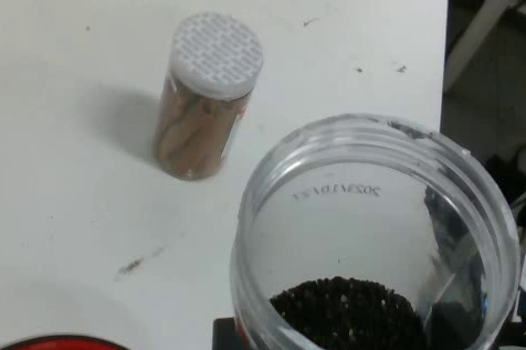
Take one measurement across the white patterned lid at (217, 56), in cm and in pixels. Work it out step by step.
Real size ≈ 6.1 cm
Endpoints: (173, 46), (261, 66)
Apparent size = √((261 − 173)² + (66 − 46)²) = 90 px
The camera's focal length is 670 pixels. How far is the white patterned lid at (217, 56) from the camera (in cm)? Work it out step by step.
Depth = focal length × real size ÷ apparent size = 670 × 6.1 ÷ 90 = 45.4 cm
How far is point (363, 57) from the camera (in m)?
0.656
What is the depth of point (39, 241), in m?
0.489
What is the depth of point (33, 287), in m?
0.473
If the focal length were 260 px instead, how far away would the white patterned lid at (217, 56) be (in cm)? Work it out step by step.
Depth = focal length × real size ÷ apparent size = 260 × 6.1 ÷ 90 = 17.6 cm
